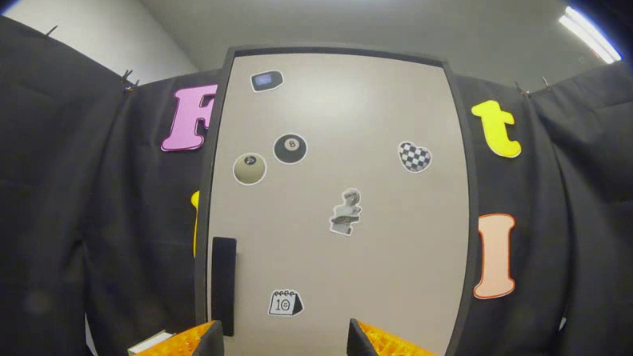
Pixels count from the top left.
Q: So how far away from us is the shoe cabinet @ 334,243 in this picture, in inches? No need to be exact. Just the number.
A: 12
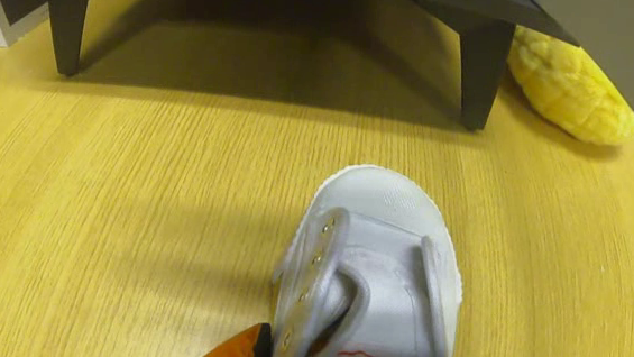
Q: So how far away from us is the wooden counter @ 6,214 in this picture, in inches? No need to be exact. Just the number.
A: 7
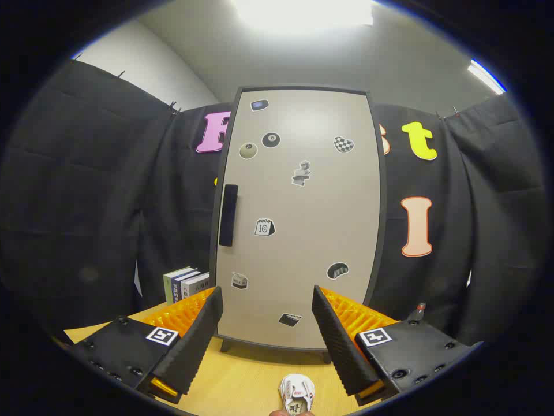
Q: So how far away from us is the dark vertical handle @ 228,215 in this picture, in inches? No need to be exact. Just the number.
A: 16
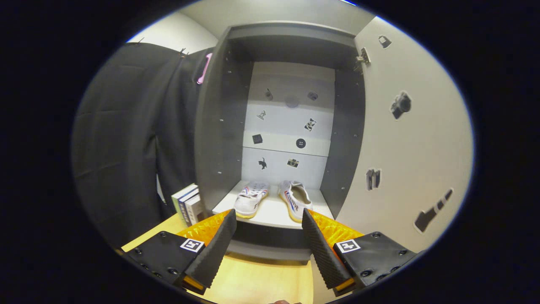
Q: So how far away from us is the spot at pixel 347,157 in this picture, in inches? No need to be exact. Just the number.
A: 13
